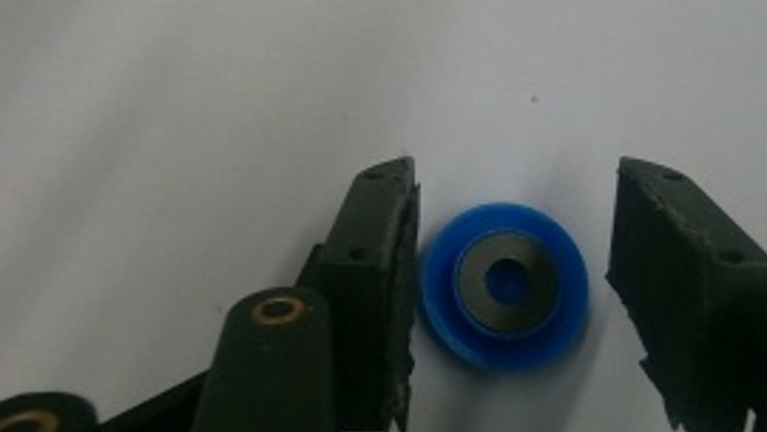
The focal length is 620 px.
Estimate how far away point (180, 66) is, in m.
0.13
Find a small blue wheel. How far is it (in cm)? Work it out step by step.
Location: (546, 336)
Edges: (504, 203), (504, 370)
Span in pixels = 370 - 203 = 167 px
True span ≈ 3.0 cm
Depth = focal length · true span / span in pixels = 620 · 3.0 / 167 = 11.1 cm
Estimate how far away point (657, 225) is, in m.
0.08
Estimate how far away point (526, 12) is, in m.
0.14
